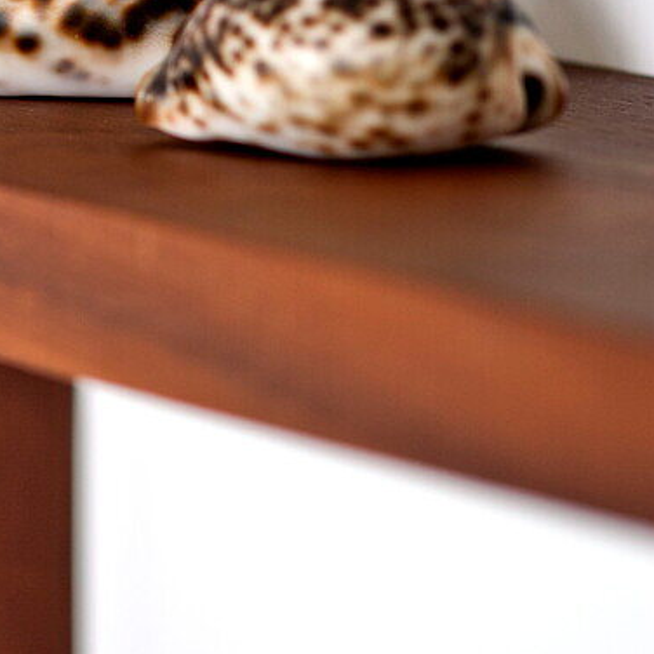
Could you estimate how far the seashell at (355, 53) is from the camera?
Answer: ~50.9cm
